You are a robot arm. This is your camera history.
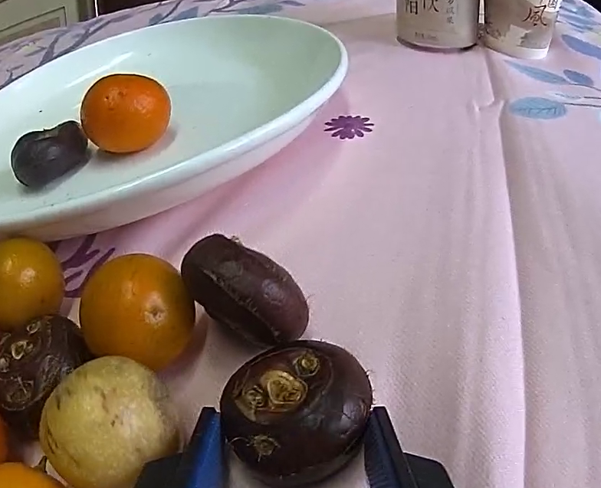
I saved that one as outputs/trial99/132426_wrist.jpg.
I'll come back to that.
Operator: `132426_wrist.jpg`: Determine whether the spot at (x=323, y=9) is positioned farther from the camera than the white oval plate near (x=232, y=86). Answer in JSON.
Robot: {"estimate": true}
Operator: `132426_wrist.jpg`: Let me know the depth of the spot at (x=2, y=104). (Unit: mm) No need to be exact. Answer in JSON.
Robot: {"estimate_mm": 289}
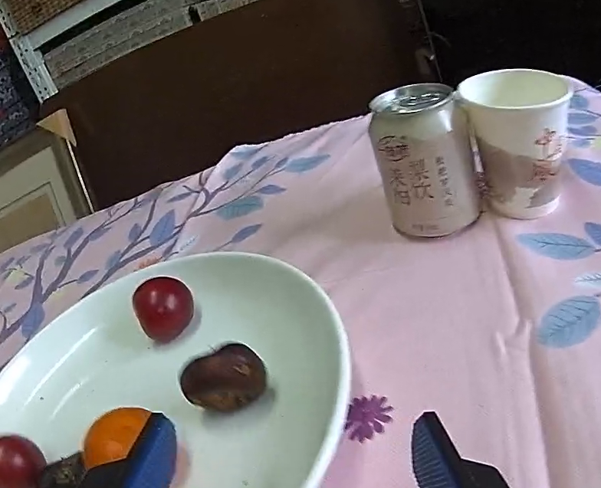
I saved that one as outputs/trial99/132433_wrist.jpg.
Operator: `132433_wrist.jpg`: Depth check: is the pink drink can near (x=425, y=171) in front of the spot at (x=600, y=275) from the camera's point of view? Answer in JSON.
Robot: {"estimate": false}
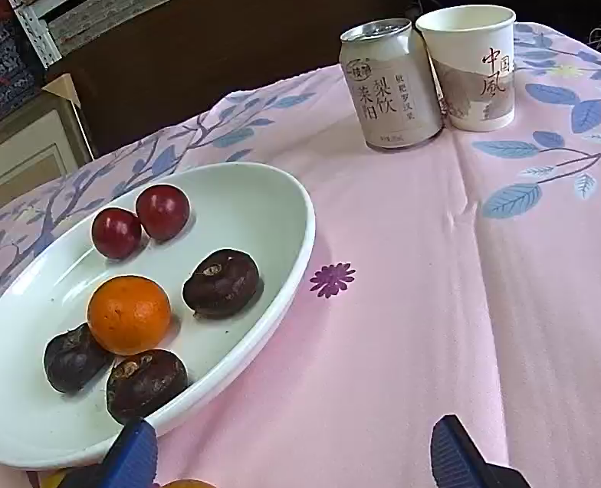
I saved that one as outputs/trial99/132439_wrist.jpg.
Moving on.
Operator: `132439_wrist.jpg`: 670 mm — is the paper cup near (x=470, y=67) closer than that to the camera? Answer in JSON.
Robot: {"estimate": true}
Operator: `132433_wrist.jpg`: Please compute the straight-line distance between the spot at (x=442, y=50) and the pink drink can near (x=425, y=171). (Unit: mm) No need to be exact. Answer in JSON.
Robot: {"estimate_mm": 743}
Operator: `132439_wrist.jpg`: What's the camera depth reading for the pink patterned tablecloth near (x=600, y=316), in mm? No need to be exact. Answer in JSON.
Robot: {"estimate_mm": 172}
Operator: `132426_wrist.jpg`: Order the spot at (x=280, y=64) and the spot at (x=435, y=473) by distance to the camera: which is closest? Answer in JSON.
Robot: {"estimate": "spot at (x=435, y=473)"}
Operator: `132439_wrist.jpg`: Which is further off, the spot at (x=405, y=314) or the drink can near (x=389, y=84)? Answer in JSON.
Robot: {"estimate": "drink can near (x=389, y=84)"}
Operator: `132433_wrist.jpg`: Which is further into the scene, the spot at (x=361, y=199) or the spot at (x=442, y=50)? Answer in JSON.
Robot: {"estimate": "spot at (x=442, y=50)"}
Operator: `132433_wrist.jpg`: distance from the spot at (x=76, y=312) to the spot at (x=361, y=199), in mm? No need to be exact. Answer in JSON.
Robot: {"estimate_mm": 238}
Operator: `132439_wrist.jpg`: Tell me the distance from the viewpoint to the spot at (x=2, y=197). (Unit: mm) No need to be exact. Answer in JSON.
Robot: {"estimate_mm": 1187}
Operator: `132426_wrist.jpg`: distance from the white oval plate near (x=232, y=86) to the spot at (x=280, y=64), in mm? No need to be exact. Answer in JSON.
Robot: {"estimate_mm": 33}
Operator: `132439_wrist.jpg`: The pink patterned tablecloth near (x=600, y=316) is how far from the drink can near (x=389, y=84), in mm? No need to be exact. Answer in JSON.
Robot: {"estimate_mm": 213}
